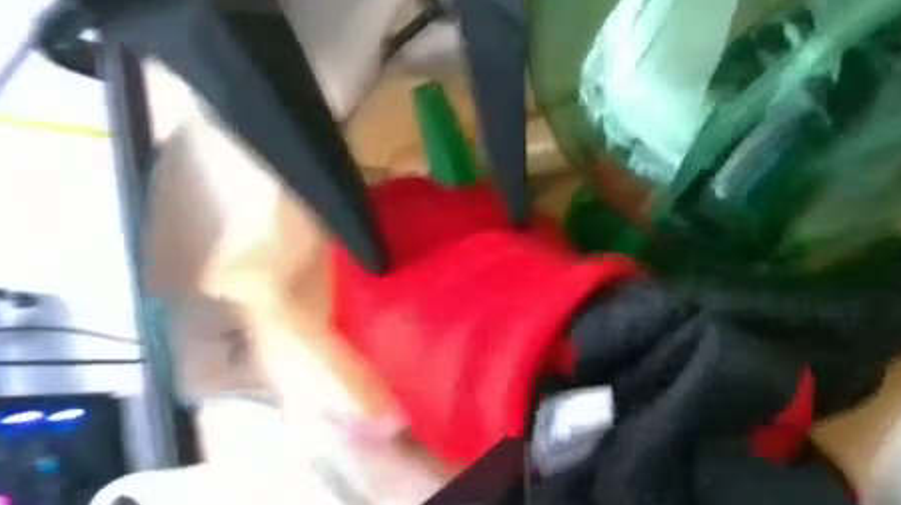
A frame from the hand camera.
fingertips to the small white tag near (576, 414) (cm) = 1.0
